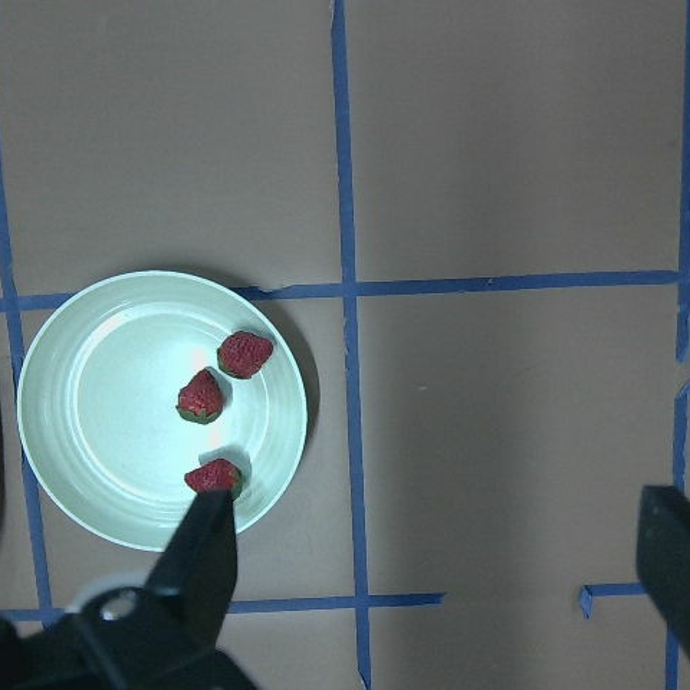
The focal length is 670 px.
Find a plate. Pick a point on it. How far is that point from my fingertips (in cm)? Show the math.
Where the fingertips would meet: pixel (435, 505), depth ~ 15.9 cm
Plate: pixel (88, 433), depth ~ 47.6 cm
Ahead = object depth - fingertip depth = 47.6 - 15.9 = 31.7 cm
Right of the fingertips ~ -22.3 cm
Down from the fingertips ~ 2.6 cm
Distance = sqrt(ahead**2 + right**2 + down**2) = sqrt(31.7**2 + (-22.3)**2 + 2.6**2) = 38.8 cm
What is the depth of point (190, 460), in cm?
48.3
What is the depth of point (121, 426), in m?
0.477
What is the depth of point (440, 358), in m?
0.480
